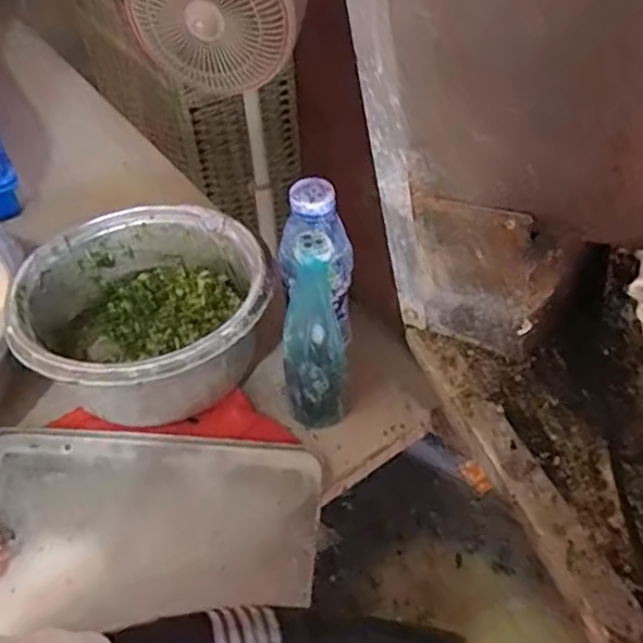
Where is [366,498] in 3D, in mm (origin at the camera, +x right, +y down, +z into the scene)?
(61, 244, 905)

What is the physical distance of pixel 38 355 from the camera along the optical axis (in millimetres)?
574

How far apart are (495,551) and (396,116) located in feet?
2.08

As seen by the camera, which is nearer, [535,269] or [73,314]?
[535,269]

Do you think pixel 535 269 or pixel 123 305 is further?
pixel 123 305

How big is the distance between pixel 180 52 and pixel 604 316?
0.75m

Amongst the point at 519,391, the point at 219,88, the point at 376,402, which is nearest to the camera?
the point at 519,391

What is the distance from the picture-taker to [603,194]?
0.41 metres

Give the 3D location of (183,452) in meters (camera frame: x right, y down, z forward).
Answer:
(-0.135, 0.127, 0.641)

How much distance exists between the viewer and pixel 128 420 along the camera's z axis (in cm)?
63.9

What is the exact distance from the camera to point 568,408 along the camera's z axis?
1.830ft

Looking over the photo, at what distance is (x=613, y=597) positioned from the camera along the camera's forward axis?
0.47 metres

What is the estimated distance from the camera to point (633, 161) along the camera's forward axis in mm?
385

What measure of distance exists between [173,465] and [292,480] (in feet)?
0.38

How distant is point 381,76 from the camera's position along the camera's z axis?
0.42 metres

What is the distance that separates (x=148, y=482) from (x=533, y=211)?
0.42 m

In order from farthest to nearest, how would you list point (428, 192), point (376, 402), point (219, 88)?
point (219, 88) → point (376, 402) → point (428, 192)

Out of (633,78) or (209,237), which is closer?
(633,78)

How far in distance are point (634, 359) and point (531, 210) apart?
0.490 ft

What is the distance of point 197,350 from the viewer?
0.57 meters

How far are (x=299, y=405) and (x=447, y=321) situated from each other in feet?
0.53

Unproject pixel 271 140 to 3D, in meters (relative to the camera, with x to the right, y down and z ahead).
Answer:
(-0.120, -0.430, 1.576)

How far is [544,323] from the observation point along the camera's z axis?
61.7cm
